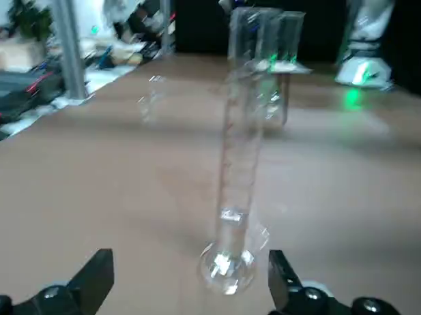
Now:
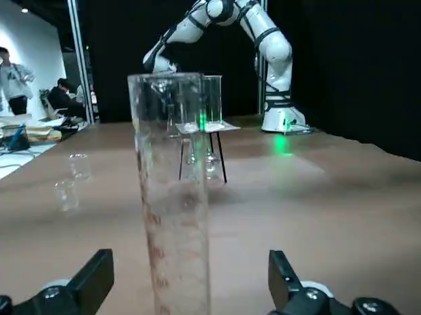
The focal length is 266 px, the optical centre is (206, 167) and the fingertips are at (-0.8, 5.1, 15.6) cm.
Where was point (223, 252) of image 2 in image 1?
[269, 176]
